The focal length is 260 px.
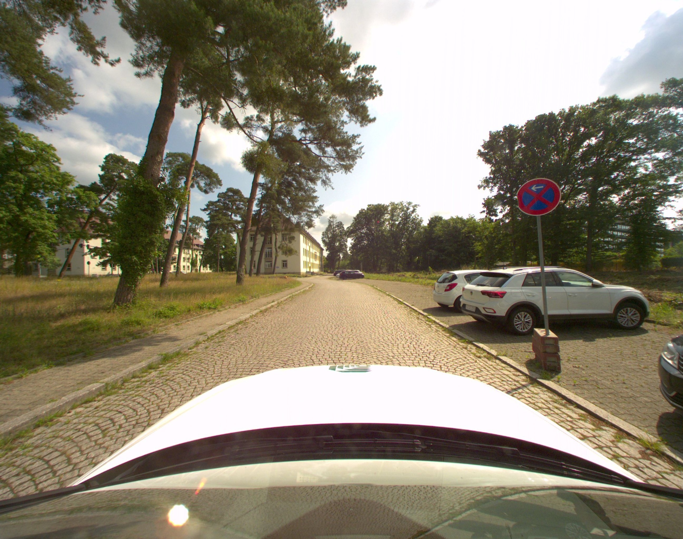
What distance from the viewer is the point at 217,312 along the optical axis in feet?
30.7

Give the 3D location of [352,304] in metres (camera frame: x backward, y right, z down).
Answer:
(-11.23, 0.30, 1.60)

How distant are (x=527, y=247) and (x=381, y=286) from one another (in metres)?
37.3

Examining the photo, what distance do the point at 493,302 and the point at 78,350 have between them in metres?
8.54

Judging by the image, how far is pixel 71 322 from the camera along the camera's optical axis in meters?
6.28

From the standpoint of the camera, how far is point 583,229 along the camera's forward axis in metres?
40.2

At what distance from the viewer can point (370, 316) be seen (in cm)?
857

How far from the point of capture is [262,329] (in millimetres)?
6882

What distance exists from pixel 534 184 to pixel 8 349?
9.19m

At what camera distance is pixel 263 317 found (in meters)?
8.89

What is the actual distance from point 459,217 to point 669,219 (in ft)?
149

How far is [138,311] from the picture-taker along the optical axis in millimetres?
7814

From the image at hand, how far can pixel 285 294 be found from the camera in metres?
17.0

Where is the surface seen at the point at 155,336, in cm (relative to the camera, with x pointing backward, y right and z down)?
(-612, -457, 161)

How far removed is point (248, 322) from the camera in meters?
8.06

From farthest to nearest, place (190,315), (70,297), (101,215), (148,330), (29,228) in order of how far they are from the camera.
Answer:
(101,215), (29,228), (70,297), (190,315), (148,330)

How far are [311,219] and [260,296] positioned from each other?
24739mm

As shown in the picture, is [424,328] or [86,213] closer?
[424,328]

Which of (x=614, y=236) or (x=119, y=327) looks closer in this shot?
(x=119, y=327)

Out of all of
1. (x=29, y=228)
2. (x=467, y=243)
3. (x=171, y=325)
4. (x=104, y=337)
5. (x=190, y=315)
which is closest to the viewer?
(x=104, y=337)

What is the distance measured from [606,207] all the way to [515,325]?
177 feet

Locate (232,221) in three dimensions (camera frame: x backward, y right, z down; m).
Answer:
(-47.05, -20.98, -8.53)

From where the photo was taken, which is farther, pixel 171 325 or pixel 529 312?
pixel 171 325
